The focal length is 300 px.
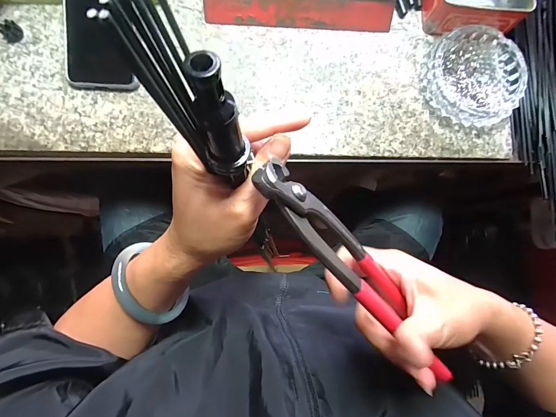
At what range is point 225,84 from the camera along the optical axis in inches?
14.24

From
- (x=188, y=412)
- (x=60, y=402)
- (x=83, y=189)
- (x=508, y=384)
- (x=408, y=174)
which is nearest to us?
(x=188, y=412)

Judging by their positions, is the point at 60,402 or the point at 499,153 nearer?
the point at 60,402

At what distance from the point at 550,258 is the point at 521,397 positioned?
918 millimetres

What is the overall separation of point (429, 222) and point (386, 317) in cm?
37.5

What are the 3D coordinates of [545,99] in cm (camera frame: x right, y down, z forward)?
(34.9, -14.2, 36.8)

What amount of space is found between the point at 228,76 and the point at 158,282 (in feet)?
0.84

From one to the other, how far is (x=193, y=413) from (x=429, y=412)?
0.18 m

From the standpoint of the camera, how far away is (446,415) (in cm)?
22.4

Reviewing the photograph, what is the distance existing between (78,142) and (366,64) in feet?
1.15

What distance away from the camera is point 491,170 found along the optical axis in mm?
838

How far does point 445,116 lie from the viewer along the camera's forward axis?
0.37m

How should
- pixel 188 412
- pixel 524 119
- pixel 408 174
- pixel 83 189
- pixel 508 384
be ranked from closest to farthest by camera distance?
pixel 188 412 < pixel 508 384 < pixel 524 119 < pixel 83 189 < pixel 408 174

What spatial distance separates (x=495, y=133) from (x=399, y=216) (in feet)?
0.60

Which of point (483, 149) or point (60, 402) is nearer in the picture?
point (60, 402)

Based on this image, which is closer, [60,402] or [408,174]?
[60,402]

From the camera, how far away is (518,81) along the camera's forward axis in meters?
0.35

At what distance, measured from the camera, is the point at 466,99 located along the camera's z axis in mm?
362

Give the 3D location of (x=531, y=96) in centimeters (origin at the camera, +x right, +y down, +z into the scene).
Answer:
(33.3, -14.7, 37.4)

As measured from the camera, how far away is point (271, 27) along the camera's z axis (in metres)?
0.37

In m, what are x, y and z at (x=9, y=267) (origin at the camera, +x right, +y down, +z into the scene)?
(-0.836, 0.183, 0.995)

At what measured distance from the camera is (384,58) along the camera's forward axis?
37.8cm

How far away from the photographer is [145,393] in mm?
203
